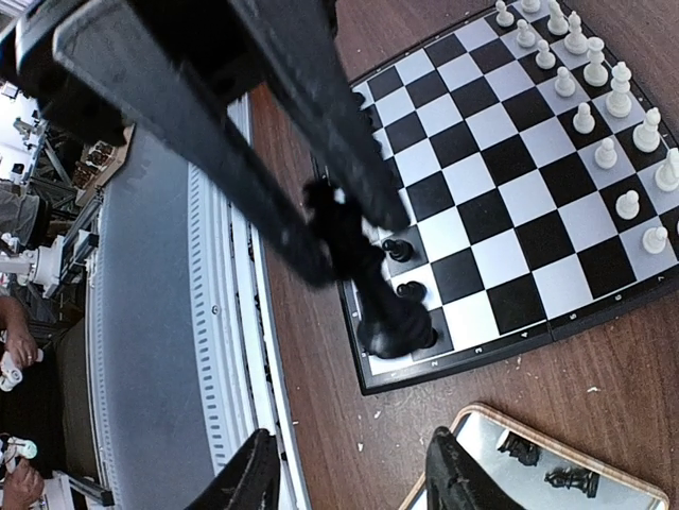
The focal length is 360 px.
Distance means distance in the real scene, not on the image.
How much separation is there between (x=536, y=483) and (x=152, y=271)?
0.533m

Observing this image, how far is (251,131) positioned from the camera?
1.407ft

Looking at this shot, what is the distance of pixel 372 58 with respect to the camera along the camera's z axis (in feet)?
1.121

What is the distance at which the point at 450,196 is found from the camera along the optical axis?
24.9 cm

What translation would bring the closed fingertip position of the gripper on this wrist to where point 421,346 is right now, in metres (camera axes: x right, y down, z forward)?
(0.017, -0.032, -0.009)

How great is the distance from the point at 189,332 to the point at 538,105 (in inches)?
16.86

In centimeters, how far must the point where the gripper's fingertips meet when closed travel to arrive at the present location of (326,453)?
21.8

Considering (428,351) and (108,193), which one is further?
(108,193)

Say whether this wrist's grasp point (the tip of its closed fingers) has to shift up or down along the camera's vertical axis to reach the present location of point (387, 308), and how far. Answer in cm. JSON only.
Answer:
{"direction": "up", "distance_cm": 4.2}

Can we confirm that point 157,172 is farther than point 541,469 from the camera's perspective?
Yes

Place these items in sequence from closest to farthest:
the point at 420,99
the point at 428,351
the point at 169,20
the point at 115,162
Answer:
the point at 169,20 < the point at 428,351 < the point at 420,99 < the point at 115,162

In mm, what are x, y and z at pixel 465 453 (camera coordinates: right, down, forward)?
(29, 48, 73)

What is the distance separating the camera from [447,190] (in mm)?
251

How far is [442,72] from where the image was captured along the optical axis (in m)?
0.273

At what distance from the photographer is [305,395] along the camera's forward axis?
0.984 feet

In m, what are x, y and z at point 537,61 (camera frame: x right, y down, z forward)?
(0.149, -0.147, 0.224)

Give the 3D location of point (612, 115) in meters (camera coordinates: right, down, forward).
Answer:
(0.185, -0.095, 0.190)

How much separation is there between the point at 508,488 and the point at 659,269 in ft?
0.566

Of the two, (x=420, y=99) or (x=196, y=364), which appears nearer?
(x=420, y=99)

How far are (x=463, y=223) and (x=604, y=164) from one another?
0.108 m

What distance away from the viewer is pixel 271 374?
0.325 meters

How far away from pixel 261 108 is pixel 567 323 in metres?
0.409

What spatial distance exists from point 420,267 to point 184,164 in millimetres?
416

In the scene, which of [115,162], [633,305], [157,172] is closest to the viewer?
[633,305]

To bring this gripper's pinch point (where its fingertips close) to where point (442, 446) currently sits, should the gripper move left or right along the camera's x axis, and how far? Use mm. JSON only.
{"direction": "right", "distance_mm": 23}

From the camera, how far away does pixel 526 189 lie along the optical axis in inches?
8.62

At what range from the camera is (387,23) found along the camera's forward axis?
343 millimetres
